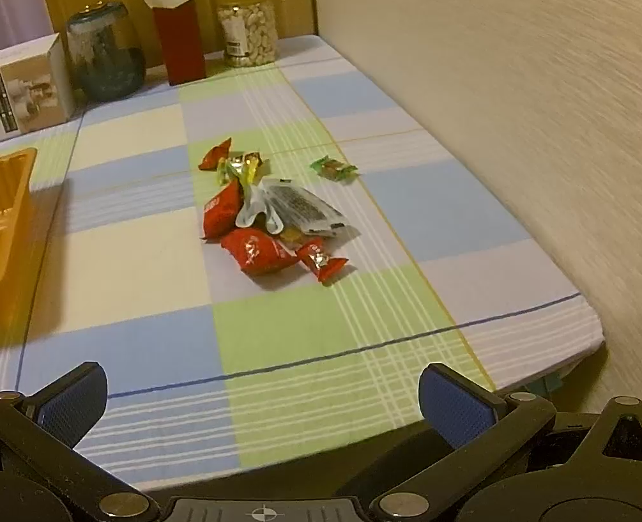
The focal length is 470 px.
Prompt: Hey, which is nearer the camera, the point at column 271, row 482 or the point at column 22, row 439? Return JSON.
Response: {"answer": "point at column 22, row 439"}

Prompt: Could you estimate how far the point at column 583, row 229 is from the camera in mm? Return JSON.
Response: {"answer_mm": 356}

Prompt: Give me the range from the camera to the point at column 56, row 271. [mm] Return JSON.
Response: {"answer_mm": 428}

